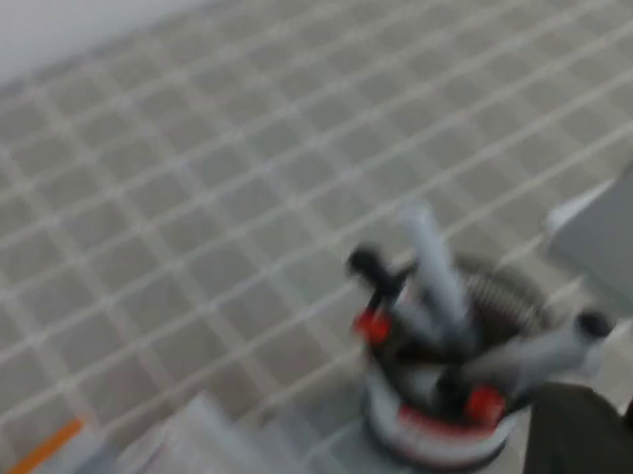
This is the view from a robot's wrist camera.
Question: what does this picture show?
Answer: a blurry view of a round cup holding several pens or markers, on a surface with a grey grid pattern.

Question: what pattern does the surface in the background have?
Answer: a grid of grey squares with lighter lines

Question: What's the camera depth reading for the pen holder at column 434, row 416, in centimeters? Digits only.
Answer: 35.0

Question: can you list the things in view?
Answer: a cup, some pens or markers, a grid-patterned surface, something orange, a grey flat object

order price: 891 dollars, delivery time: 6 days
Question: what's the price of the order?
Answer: the order price is 891 dollars.

